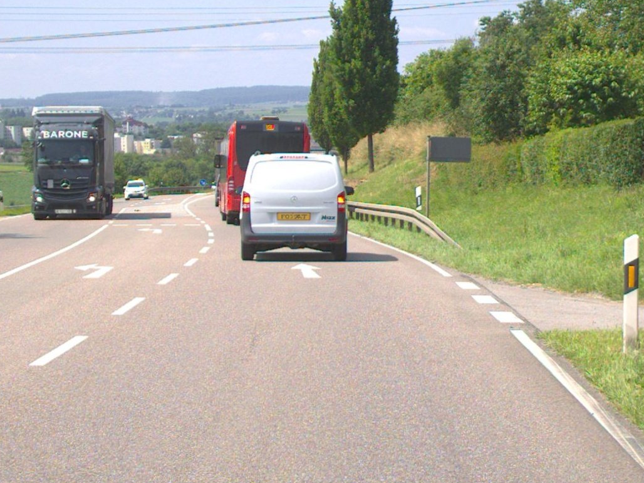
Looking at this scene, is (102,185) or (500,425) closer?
(500,425)

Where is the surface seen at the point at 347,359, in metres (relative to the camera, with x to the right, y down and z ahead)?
(0.22, 0.98, 17.88)

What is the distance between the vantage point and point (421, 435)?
12.7 metres

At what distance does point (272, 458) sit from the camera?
38.1ft

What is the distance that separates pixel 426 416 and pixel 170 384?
271 centimetres

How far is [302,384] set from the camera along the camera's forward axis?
15.7 m

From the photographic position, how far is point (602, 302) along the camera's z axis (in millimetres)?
27287

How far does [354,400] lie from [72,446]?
3004 mm

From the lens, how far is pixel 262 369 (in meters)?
17.0

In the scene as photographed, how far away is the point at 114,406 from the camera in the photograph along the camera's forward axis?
14184 mm

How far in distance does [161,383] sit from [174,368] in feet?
3.92

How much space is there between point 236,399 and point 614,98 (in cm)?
4180

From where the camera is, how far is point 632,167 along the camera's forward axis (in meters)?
48.4

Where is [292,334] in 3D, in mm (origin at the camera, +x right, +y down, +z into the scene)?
(-281, 891, 20831)

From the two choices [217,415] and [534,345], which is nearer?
[217,415]

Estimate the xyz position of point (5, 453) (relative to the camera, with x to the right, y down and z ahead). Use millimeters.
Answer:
(-1743, 1161, 11866)

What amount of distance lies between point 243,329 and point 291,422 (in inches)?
301

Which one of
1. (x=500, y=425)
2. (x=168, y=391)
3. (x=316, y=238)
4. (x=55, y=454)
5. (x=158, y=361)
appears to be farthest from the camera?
(x=316, y=238)

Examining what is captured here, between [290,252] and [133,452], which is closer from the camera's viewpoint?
[133,452]

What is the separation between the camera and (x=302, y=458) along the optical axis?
11.6 m

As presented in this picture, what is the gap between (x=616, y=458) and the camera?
11.8 m

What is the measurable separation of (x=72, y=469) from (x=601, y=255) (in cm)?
2229

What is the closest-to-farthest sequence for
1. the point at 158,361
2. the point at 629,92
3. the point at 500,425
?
the point at 500,425 → the point at 158,361 → the point at 629,92
